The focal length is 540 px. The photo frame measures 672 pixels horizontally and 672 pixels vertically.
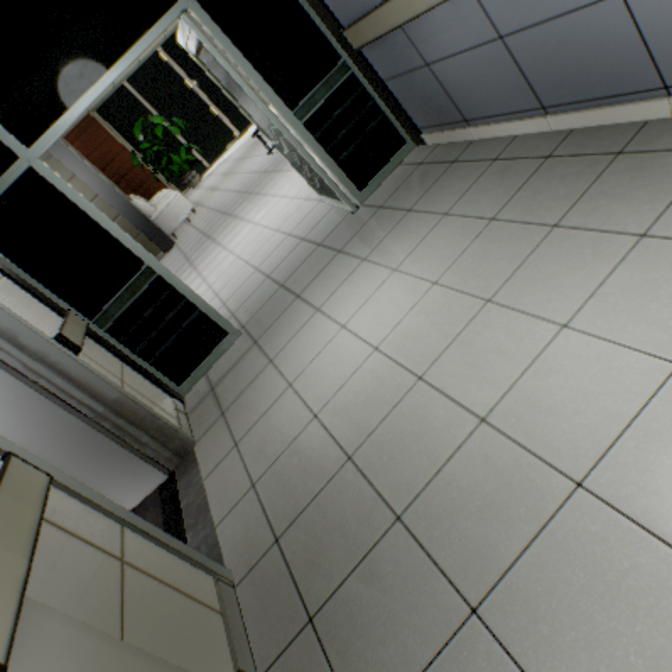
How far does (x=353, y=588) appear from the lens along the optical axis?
2.02 metres

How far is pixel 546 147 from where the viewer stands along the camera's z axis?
317 cm

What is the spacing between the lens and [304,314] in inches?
158

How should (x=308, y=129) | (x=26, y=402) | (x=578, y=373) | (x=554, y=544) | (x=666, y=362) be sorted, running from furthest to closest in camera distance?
(x=308, y=129) > (x=26, y=402) > (x=578, y=373) > (x=666, y=362) > (x=554, y=544)

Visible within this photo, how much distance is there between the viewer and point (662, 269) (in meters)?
1.98

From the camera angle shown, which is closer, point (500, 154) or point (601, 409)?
point (601, 409)

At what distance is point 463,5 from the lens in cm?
298

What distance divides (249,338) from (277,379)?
3.20ft

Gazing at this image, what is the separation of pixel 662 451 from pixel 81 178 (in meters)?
10.6

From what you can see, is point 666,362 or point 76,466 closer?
point 666,362

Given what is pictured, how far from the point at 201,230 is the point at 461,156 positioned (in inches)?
268

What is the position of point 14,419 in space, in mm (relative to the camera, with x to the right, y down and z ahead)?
(-1978, 509, 3387)

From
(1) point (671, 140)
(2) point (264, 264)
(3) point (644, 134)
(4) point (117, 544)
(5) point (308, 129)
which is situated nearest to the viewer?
(4) point (117, 544)

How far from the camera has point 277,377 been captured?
3644 millimetres

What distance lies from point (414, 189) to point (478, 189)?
823 mm

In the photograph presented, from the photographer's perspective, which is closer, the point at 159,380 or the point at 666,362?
the point at 666,362

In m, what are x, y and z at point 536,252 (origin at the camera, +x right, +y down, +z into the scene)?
(0.97, -0.41, 2.58)

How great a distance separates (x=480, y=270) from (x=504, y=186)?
0.74 m

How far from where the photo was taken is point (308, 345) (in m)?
3.64

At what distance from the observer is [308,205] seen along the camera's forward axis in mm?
5988

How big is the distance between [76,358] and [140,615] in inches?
79.1

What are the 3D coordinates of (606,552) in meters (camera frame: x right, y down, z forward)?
(0.75, 0.60, 1.49)

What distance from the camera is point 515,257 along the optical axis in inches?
105
